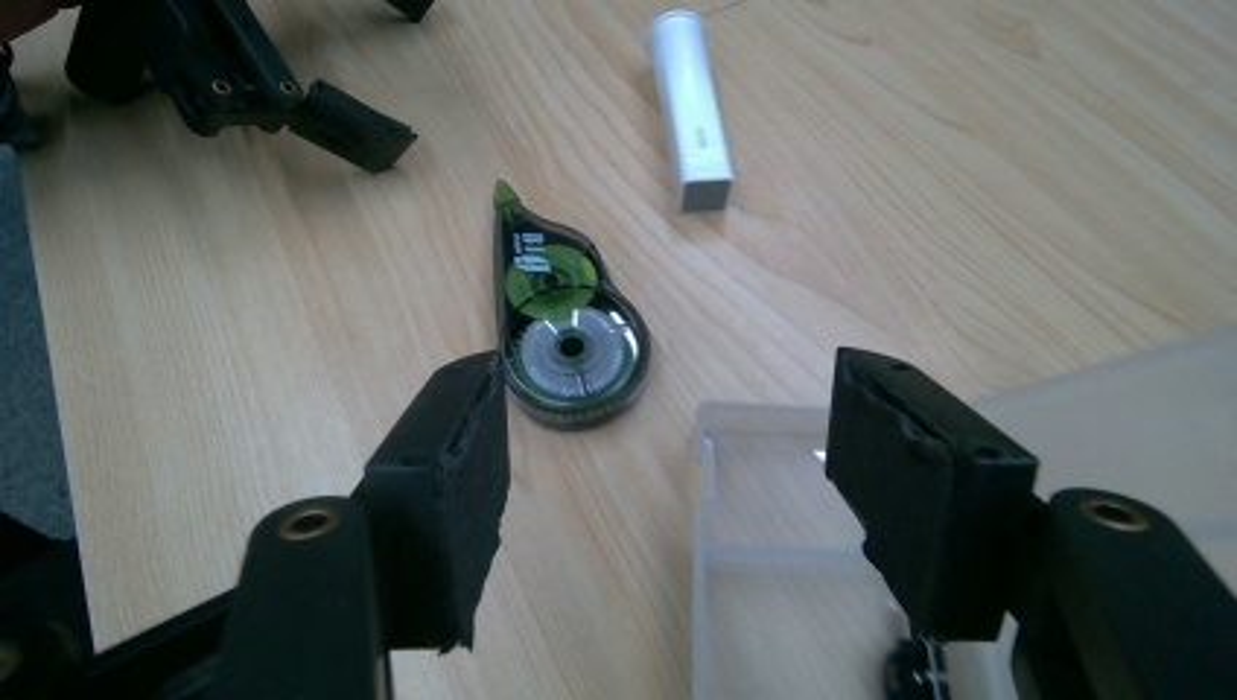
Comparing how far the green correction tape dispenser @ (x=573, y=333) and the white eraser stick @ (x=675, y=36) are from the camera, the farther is the white eraser stick.
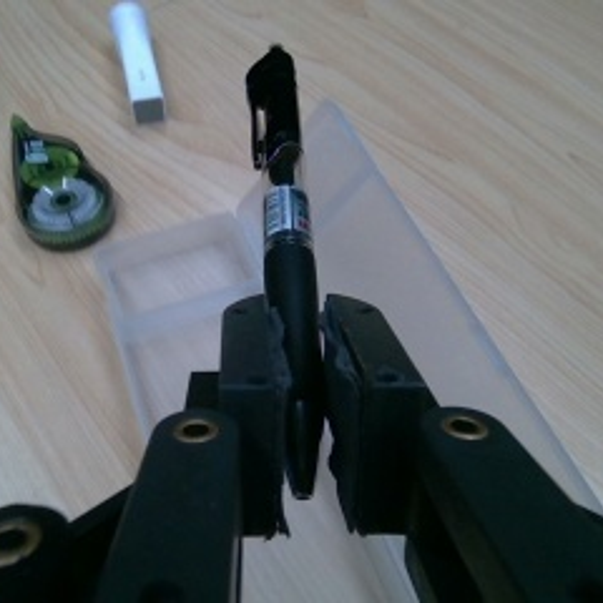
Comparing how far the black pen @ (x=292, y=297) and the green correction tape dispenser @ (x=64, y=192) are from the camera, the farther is the green correction tape dispenser.
